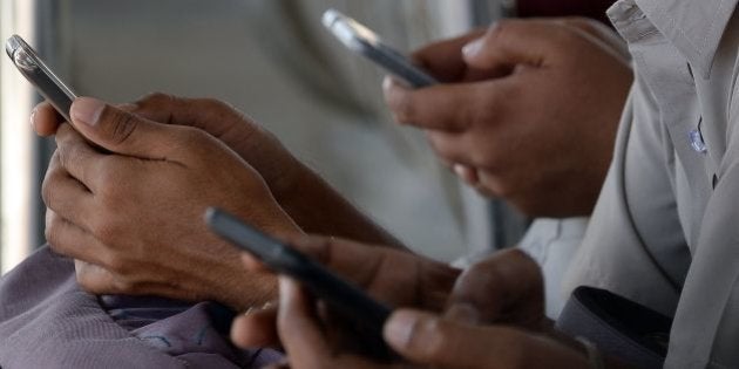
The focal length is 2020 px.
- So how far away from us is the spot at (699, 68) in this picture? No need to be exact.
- roughly 143 centimeters
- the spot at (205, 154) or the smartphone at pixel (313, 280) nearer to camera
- the smartphone at pixel (313, 280)
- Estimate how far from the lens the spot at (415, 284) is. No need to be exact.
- roughly 117 centimeters
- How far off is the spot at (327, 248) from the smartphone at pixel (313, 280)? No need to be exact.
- roughly 7 centimeters
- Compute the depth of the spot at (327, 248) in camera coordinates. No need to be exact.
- roughly 112 centimeters
